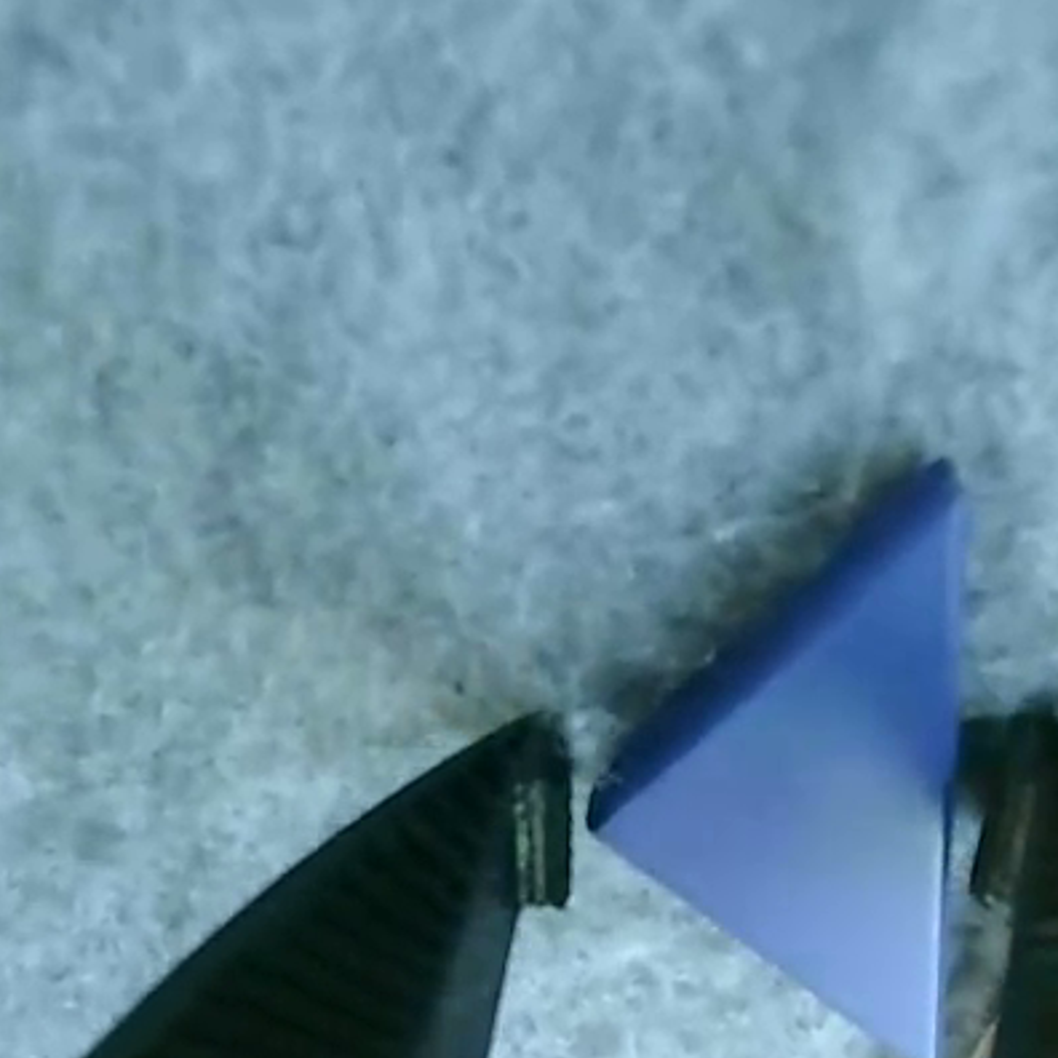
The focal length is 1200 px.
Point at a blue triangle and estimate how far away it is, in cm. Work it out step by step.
Pixel: (781, 794)
Edges: (621, 748), (952, 766)
Size in pixels = √((952 - 621)² + (766 - 748)²) = 331 px
Physical size ≈ 3.1 cm
Distance = focal length × physical size / size in pixels = 1200 × 3.1 / 331 = 11.2 cm
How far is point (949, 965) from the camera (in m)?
0.127
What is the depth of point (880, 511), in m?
0.103
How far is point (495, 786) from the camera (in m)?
0.106
